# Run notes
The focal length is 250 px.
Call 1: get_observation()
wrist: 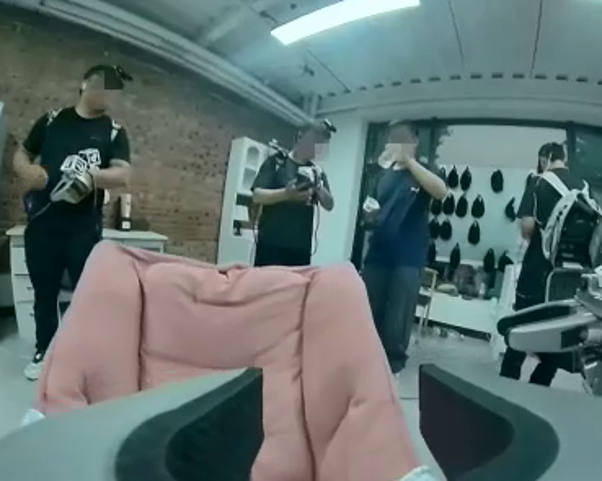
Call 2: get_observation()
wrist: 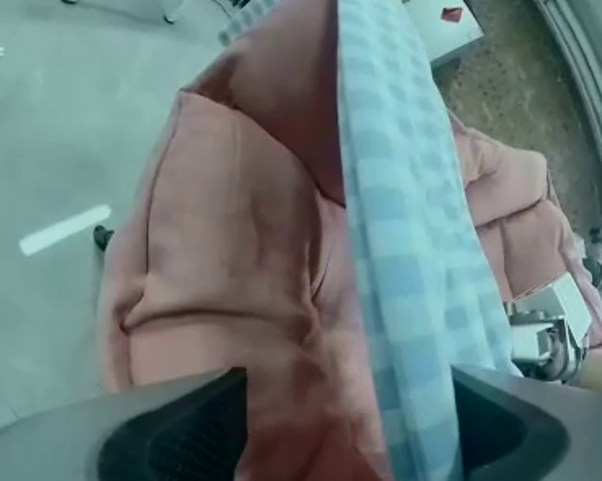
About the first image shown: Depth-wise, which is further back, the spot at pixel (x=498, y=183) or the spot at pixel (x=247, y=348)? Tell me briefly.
It's the spot at pixel (x=498, y=183).
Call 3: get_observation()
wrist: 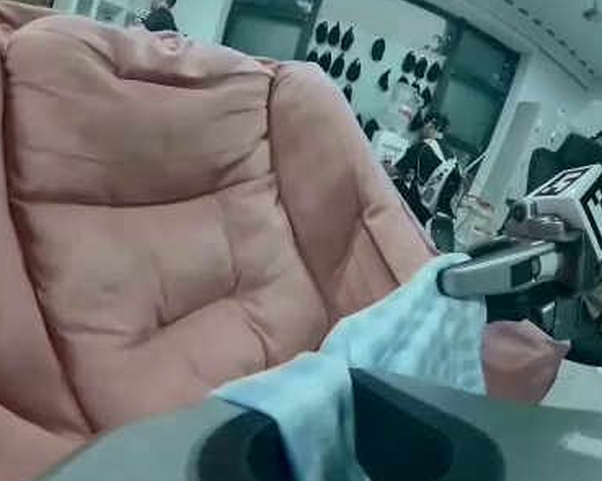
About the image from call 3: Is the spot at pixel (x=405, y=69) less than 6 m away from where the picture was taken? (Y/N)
Y
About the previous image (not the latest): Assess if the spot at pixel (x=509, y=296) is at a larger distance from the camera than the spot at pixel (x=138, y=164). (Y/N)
N
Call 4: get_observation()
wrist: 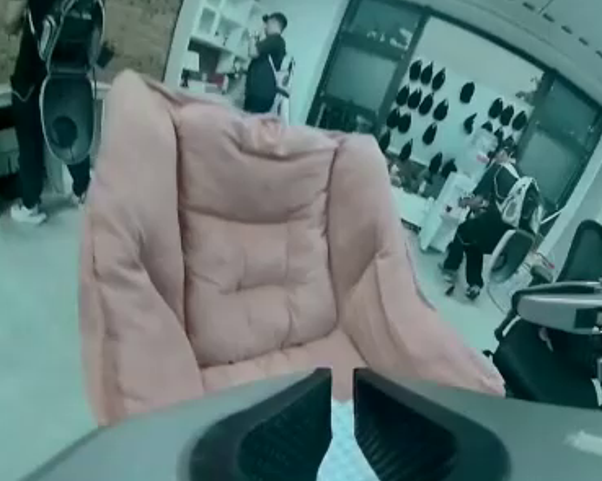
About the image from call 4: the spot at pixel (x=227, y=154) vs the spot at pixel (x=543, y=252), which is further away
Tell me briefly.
The spot at pixel (x=543, y=252) is further.
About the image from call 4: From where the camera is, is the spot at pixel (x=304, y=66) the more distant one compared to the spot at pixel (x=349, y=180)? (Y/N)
Y
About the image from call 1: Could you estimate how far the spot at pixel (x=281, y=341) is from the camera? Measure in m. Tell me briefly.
0.52 m, roughly.
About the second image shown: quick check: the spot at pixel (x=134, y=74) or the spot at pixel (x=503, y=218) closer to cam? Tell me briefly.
Closer: the spot at pixel (x=503, y=218)
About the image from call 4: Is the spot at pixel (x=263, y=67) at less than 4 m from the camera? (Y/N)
Y
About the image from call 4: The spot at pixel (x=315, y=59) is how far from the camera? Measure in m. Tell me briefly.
I'd say 2.59 m.
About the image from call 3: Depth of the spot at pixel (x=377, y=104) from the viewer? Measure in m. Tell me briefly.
2.67 m from the camera.
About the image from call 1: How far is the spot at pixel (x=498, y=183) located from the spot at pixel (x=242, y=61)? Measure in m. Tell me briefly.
It comes to 3.39 m.
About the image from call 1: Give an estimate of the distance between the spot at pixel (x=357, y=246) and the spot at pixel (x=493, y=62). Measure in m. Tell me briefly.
It's about 2.72 m.
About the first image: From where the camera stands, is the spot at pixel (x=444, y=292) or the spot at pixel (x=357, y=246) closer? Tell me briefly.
Looks like the spot at pixel (x=444, y=292).
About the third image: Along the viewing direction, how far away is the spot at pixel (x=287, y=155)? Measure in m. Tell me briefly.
Estimated at 0.39 m.
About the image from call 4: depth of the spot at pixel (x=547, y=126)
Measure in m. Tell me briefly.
The spot at pixel (x=547, y=126) sits about 1.93 m away.
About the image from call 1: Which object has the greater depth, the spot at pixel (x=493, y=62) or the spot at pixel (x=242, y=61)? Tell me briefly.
The spot at pixel (x=242, y=61) is further away.
